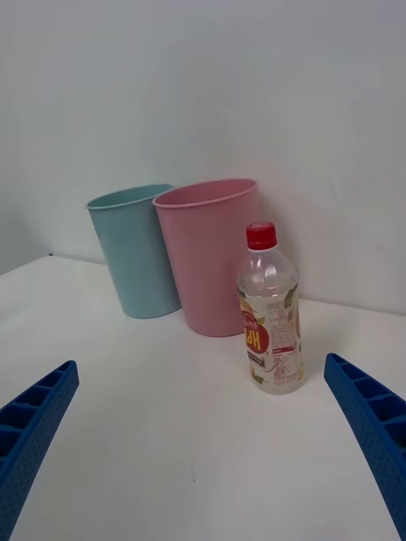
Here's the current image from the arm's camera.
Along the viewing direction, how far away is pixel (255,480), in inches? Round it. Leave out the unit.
12
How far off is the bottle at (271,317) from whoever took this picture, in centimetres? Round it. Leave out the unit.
36
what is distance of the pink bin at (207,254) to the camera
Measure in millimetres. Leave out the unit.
474
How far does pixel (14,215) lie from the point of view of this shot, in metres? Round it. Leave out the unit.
1.15
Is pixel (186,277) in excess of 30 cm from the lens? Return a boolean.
true
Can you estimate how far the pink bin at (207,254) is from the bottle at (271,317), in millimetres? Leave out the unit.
151
